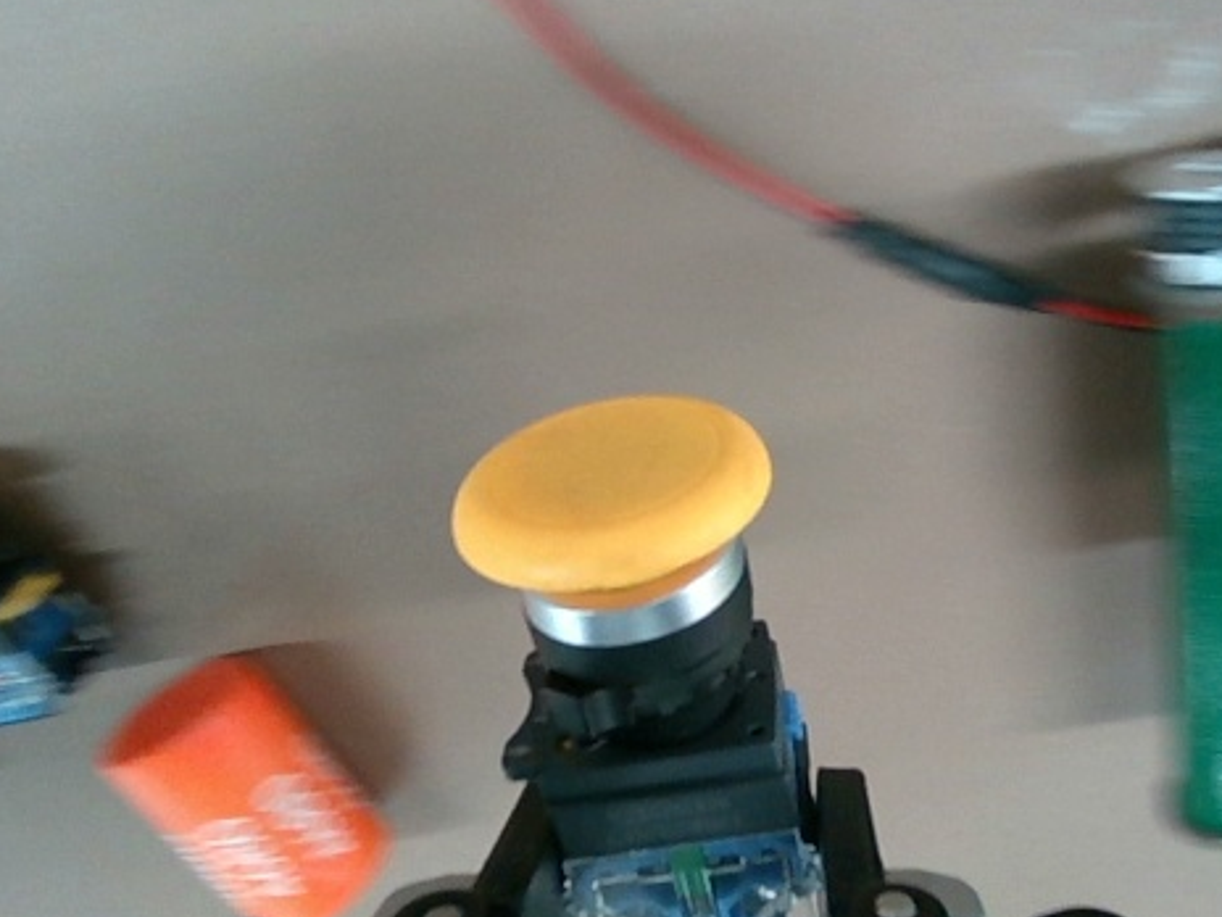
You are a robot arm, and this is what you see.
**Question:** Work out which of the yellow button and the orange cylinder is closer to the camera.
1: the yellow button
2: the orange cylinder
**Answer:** 1

